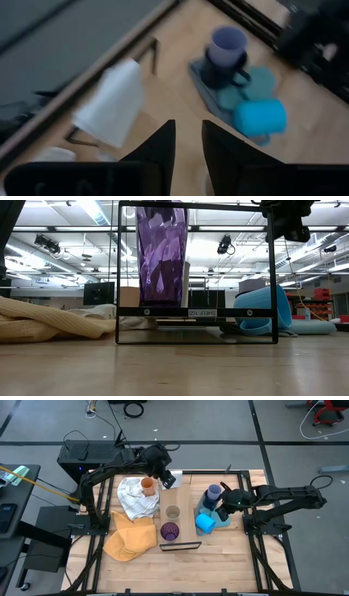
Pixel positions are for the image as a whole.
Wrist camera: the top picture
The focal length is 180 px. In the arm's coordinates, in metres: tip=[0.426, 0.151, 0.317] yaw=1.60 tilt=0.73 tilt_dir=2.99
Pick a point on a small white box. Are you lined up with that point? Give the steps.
Small white box: pixel (109, 106)
Going straight down, the gripper lands at: (158, 157)
Offset right in the picture ≈ -0.083 m
Offset up in the picture ≈ 0.060 m
Picture right, in the arm's axes = (cos(yaw), sin(yaw)) = (cos(1.60), sin(1.60)) = (-0.029, 1.000)
Picture up, in the arm's axes = (-sin(yaw), cos(yaw)) = (-1.000, -0.029)
Move = offset right × picture right + offset up × picture up = -0.083 × (-0.029, 1.000) + 0.060 × (-1.000, -0.029) = (-0.058, -0.085) m
Target = tip + move = (0.426, 0.151) + (-0.058, -0.085) = (0.368, 0.066) m
Length of the move = √((-0.058)² + (-0.085)²) = 0.103 m
Lined up (within 0.02 m)? 0.103 ≥ 0.02, so no
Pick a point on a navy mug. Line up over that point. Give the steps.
Navy mug: pixel (218, 75)
Going straight down, the gripper lands at: (158, 157)
Offset right in the picture ≈ 0.130 m
Offset up in the picture ≈ 0.183 m
Picture right, in the arm's axes = (cos(yaw), sin(yaw)) = (cos(1.60), sin(1.60)) = (-0.029, 1.000)
Picture up, in the arm's axes = (-sin(yaw), cos(yaw)) = (-1.000, -0.029)
Move = offset right × picture right + offset up × picture up = 0.130 × (-0.029, 1.000) + 0.183 × (-1.000, -0.029) = (-0.187, 0.125) m
Target = tip + move = (0.426, 0.151) + (-0.187, 0.125) = (0.239, 0.276) m
Length of the move = √((-0.187)² + 0.125²) = 0.225 m
Already lined up (within 0.02 m)? 0.225 ≥ 0.02, so no
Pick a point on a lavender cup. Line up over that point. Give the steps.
Lavender cup: pixel (227, 44)
Going straight down, the gripper lands at: (158, 157)
Offset right in the picture ≈ 0.140 m
Offset up in the picture ≈ 0.240 m
Picture right, in the arm's axes = (cos(yaw), sin(yaw)) = (cos(1.60), sin(1.60)) = (-0.029, 1.000)
Picture up, in the arm's axes = (-sin(yaw), cos(yaw)) = (-1.000, -0.029)
Move = offset right × picture right + offset up × picture up = 0.140 × (-0.029, 1.000) + 0.240 × (-1.000, -0.029) = (-0.244, 0.133) m
Target = tip + move = (0.426, 0.151) + (-0.244, 0.133) = (0.182, 0.284) m
Length of the move = √((-0.244)² + 0.133²) = 0.278 m
Already lined up (within 0.02 m)? 0.278 ≥ 0.02, so no
